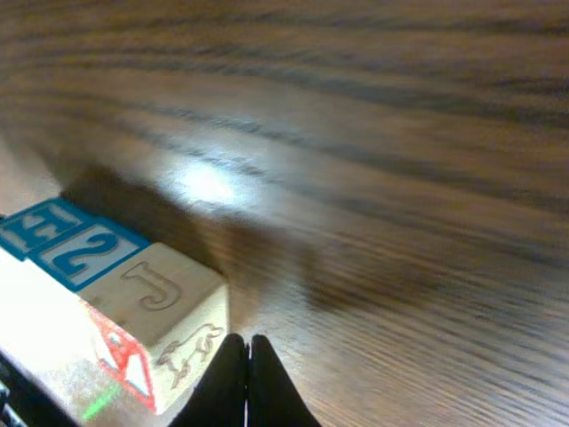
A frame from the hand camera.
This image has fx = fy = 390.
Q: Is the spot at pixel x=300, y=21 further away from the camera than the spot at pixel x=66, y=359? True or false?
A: False.
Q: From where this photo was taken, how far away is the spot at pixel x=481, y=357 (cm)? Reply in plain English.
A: About 7.8cm.
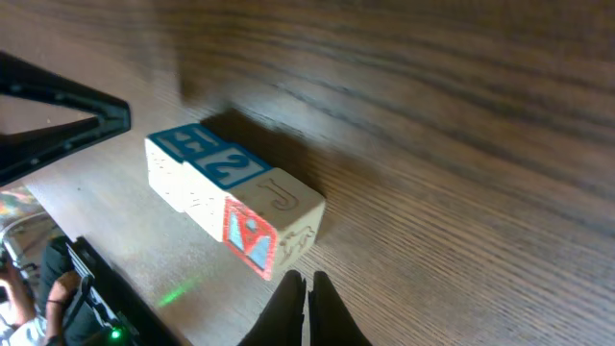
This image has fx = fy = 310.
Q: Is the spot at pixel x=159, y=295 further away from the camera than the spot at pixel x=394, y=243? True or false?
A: True.
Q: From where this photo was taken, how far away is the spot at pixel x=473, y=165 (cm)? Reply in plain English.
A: About 9.2cm.
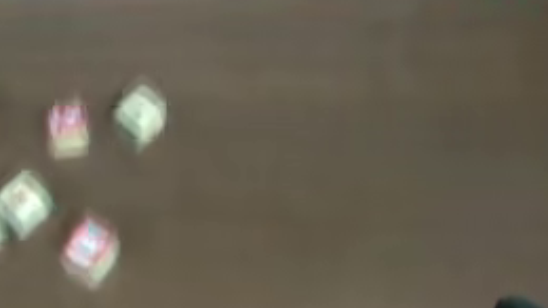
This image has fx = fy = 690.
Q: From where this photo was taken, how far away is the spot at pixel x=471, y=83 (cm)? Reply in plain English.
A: About 64.8cm.
